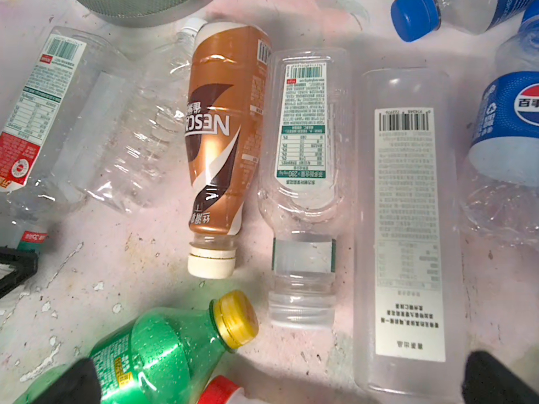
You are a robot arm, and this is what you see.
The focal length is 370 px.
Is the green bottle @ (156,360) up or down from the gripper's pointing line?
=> down
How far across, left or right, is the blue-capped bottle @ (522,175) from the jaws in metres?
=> 0.134 to the right
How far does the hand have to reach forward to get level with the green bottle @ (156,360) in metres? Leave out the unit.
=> 0.080
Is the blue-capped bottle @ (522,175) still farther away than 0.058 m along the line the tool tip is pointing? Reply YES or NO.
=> YES
